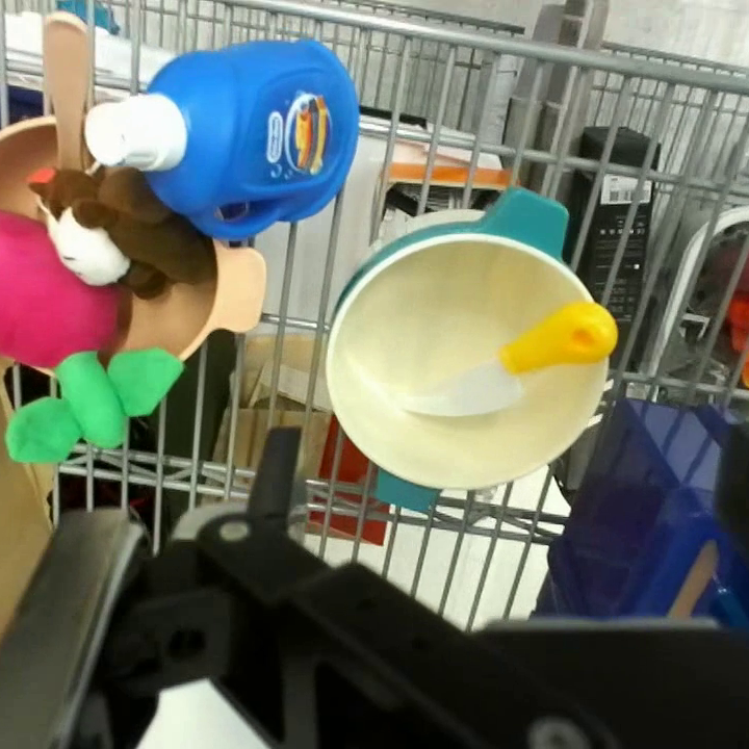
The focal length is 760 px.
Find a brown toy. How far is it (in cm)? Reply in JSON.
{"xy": [109, 201], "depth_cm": 29.9}
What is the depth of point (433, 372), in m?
0.38
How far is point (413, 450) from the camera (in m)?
0.38
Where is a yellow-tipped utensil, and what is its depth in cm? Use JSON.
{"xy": [571, 339], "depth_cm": 31.4}
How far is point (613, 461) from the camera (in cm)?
37.8
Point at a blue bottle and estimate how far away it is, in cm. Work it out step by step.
Position in the image: (238, 128)
Edge pixels: (198, 51), (259, 231)
Size in pixels = √((259 - 198)² + (231 - 51)²) = 190 px
Actual size ≈ 7.2 cm
Distance from the camera = focal length · actual size / size in pixels = 760 · 7.2 / 190 = 28.8 cm
